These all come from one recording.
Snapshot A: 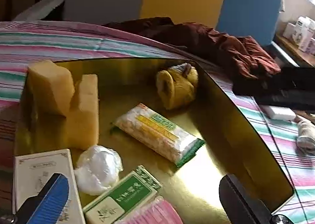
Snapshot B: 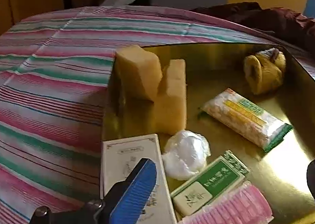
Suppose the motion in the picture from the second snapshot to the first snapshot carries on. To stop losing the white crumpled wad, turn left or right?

Left

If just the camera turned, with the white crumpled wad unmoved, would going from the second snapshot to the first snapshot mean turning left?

No

